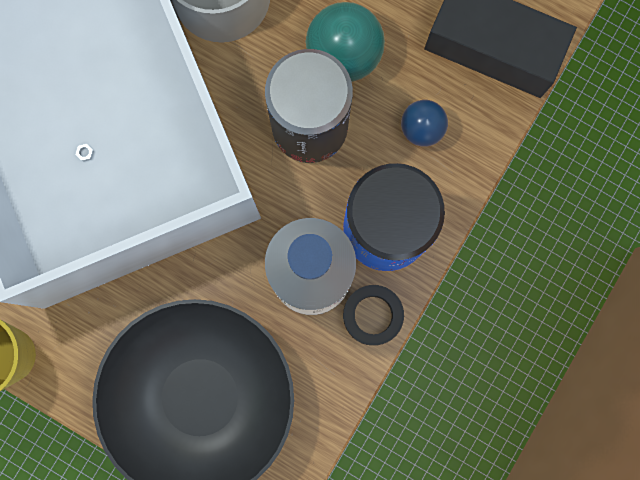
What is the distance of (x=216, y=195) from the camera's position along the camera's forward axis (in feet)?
2.794

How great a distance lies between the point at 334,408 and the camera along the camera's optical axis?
0.835 metres

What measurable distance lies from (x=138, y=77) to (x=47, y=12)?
0.100 meters

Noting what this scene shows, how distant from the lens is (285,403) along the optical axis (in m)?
0.803

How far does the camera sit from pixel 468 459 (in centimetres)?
175.8

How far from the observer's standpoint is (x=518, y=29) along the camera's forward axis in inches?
32.25

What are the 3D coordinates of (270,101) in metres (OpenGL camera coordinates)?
(-0.037, 0.104, -0.740)

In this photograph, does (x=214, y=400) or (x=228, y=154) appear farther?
(x=214, y=400)

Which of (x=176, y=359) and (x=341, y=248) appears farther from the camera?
(x=176, y=359)

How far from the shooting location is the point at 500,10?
821mm

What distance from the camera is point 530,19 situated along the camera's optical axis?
82.0 cm

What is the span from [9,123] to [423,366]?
107.5cm

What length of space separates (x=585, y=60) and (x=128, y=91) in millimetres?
1196

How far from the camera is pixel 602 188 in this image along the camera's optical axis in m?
1.812

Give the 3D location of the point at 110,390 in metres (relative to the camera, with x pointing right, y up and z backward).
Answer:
(-0.171, -0.123, -0.808)

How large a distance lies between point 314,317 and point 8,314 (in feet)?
0.855
